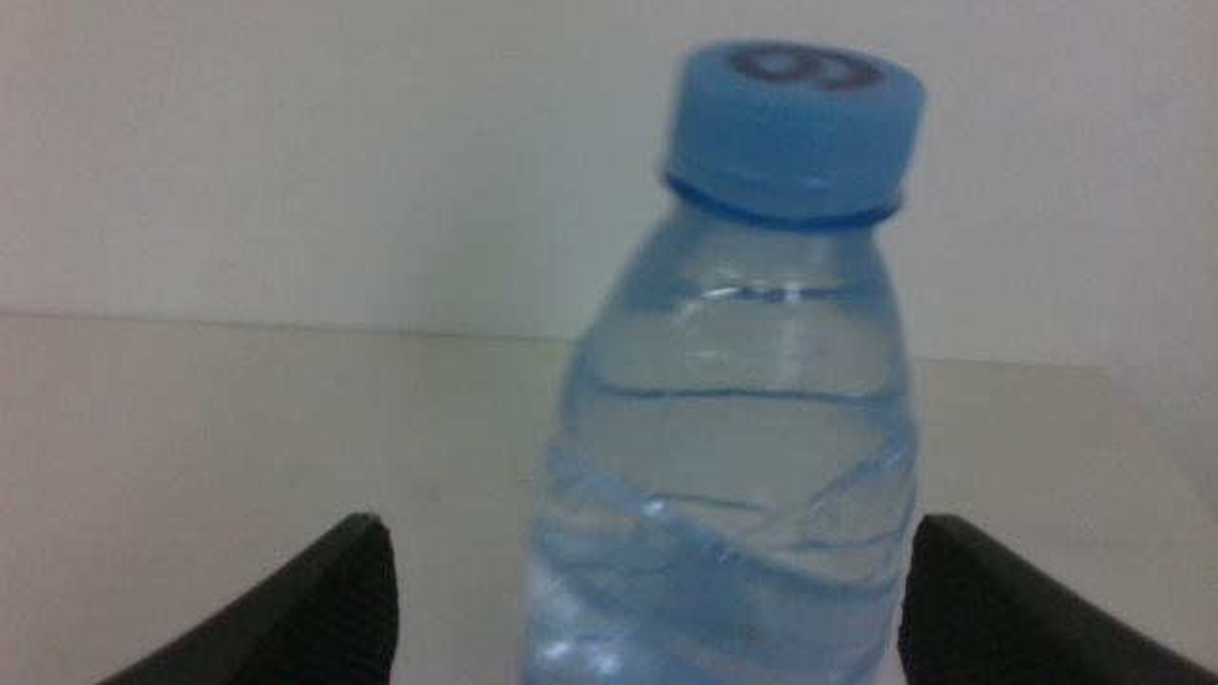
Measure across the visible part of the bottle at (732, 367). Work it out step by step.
True size ≈ 13.6 cm
Edge pixels: (573, 358), (906, 377)
Apparent size = √((906 - 573)² + (377 - 358)²) = 334 px
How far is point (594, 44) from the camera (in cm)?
29.9
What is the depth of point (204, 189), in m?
0.328
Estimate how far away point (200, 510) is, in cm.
26.7
